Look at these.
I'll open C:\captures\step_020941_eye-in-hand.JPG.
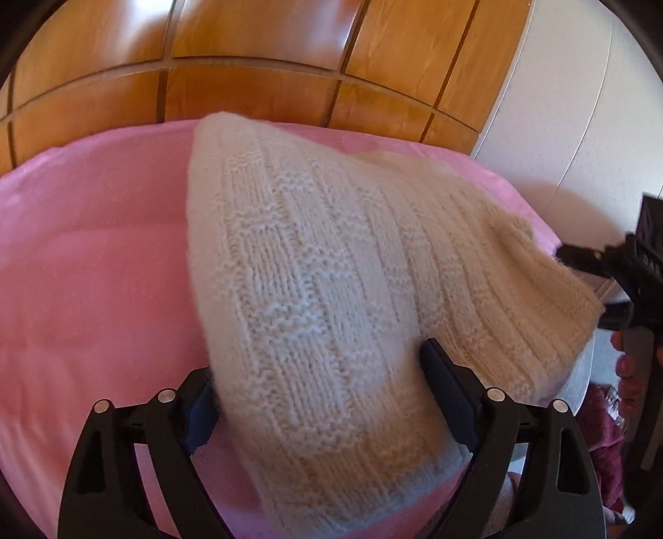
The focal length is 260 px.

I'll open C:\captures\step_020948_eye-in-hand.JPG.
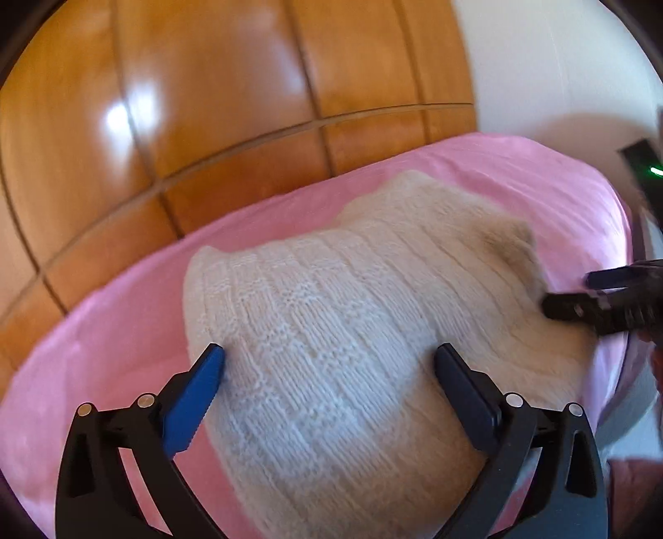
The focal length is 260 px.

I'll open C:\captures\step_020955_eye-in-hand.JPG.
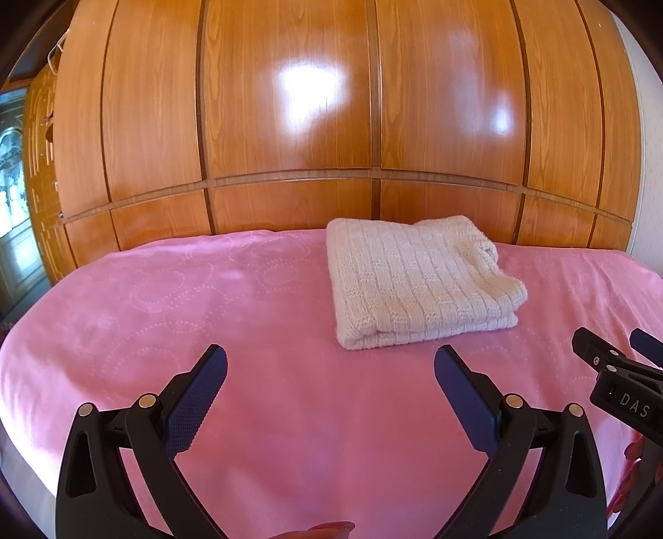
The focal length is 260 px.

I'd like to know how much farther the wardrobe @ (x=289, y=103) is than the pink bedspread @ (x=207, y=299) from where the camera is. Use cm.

13.7cm

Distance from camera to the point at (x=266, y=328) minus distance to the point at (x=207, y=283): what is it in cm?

-6.8cm

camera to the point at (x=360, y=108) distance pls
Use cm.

47.2cm

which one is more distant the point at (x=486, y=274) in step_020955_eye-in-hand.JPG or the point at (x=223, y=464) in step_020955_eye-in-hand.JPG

the point at (x=486, y=274) in step_020955_eye-in-hand.JPG

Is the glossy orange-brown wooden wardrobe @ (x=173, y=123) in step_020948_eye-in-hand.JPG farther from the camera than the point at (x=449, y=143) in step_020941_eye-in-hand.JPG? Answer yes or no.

no

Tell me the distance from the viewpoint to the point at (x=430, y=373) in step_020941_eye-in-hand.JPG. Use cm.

9.5cm

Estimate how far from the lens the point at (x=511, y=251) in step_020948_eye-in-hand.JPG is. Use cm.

14.3cm

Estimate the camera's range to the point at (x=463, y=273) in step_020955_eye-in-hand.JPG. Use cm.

30.1cm

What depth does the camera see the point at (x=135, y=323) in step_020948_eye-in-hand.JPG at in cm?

26.8cm

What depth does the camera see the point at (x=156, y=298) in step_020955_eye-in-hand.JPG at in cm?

33.2cm

